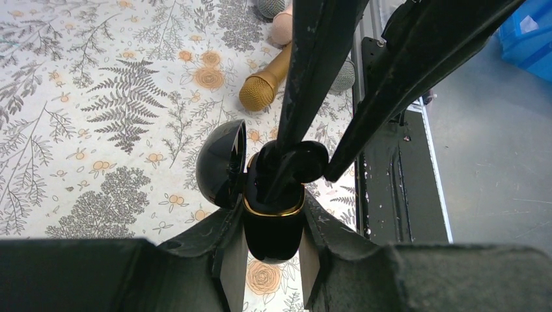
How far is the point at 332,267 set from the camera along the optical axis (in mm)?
56

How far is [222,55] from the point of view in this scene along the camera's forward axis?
0.452 m

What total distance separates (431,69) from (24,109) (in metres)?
0.437

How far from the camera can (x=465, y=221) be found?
1.332ft

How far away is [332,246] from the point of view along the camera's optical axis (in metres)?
0.074

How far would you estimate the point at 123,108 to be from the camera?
14.42 inches

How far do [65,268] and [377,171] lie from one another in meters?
0.419

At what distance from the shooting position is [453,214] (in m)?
0.406

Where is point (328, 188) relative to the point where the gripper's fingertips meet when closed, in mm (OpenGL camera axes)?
(72, -21, -232)

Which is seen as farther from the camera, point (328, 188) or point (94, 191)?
point (328, 188)

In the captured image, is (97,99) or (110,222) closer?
(110,222)

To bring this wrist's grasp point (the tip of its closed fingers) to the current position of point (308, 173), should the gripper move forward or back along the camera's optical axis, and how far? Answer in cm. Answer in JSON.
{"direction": "back", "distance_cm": 4.9}

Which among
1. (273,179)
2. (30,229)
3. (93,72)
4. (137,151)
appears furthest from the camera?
(93,72)

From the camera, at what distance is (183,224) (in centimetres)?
31.5

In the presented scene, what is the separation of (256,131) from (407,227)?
0.810 feet

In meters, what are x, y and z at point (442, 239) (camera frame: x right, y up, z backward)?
(0.227, -0.111, -0.381)

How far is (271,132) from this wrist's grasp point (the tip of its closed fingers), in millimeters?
260

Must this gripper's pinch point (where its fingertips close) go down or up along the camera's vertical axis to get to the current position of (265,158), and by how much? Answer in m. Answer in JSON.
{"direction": "up", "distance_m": 0.019}

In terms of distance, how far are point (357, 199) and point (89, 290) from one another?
380 millimetres

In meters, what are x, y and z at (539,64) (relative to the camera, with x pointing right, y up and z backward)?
(0.593, 0.214, -0.628)

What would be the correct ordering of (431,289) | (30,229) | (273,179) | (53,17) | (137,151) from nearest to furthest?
1. (431,289)
2. (273,179)
3. (30,229)
4. (137,151)
5. (53,17)

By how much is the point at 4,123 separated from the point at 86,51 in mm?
142

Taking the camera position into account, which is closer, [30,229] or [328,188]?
[30,229]

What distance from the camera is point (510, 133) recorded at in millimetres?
529

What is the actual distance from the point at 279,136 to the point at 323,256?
0.044 metres

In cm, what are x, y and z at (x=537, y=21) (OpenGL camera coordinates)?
(63.2, 33.4, -67.6)

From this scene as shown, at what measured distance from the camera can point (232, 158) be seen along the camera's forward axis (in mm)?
101
